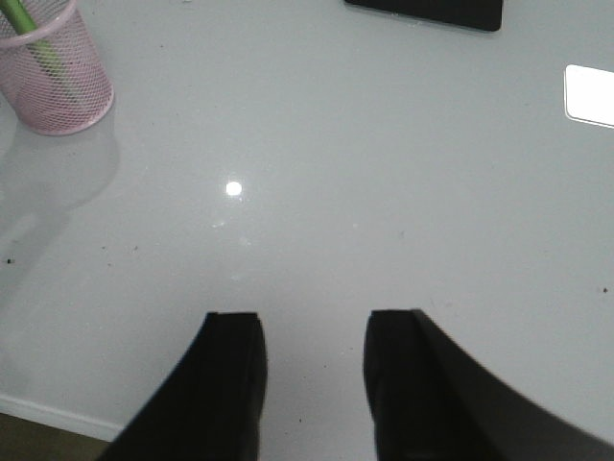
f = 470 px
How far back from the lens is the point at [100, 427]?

12 inches

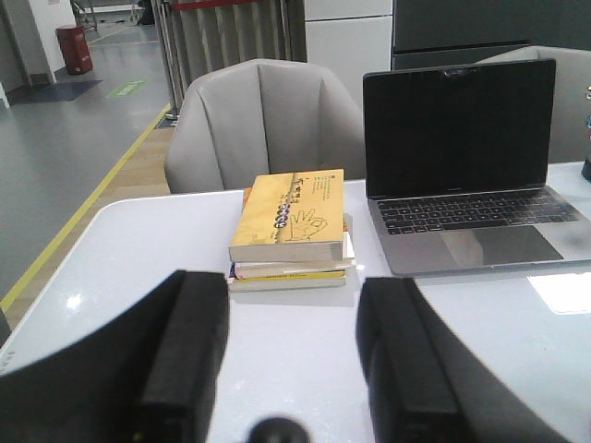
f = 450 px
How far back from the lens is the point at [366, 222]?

28 inches

